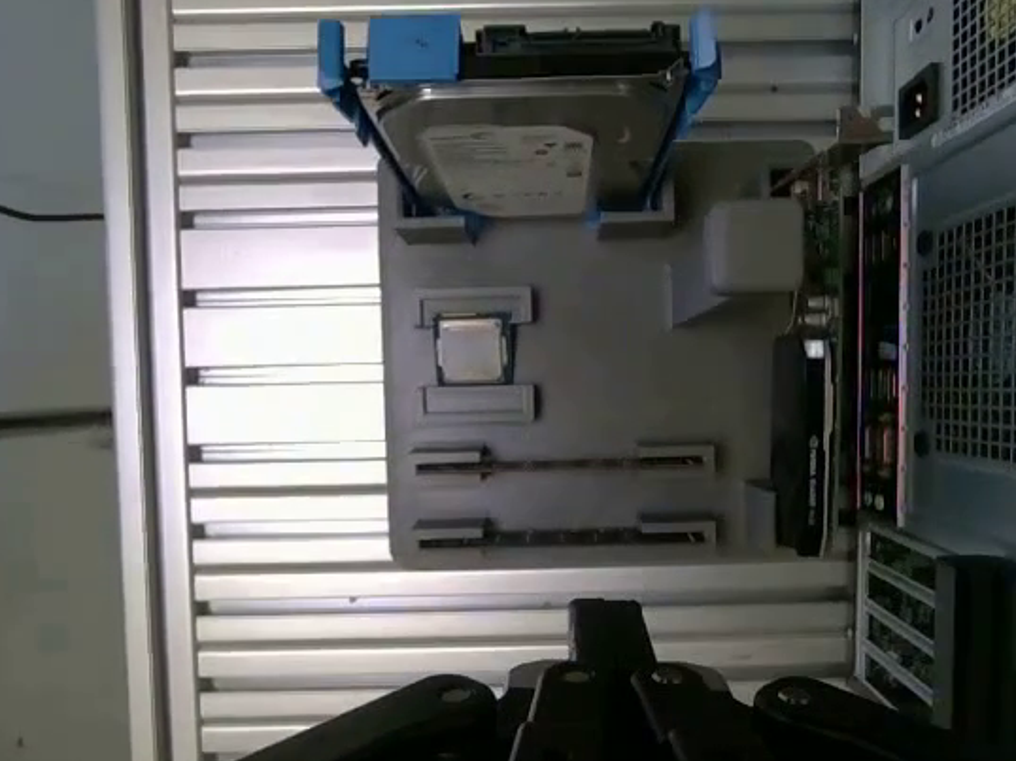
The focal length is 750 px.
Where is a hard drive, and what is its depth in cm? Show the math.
Location: (510, 119)
Opposite edges: (348, 116), (694, 114)
Size in the image = √((694 − 348)² + (116 − 114)²) = 346 px
True size ≈ 11.2 cm
Distance = focal length × true size / size in the image = 750 × 11.2 / 346 = 24.3 cm
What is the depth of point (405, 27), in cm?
21.4
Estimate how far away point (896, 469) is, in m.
0.327
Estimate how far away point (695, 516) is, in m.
0.368
